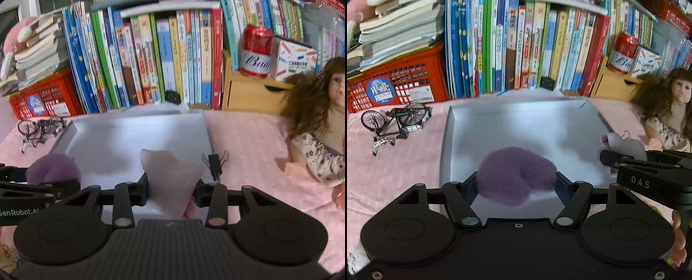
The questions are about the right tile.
Q: How far from the camera would you say the grey tray at (450, 150) is?
A: The grey tray at (450, 150) sits about 24.9cm away.
Q: The spot at pixel (488, 15) farther than the spot at pixel (549, 178) by?
A: Around 11.7cm deeper.
Q: Depth to the fuzzy purple plush at (515, 172), please.
A: Depth: 12.9cm.
Q: How far from the camera would you say the spot at pixel (579, 193) is?
A: 8.4cm or so.
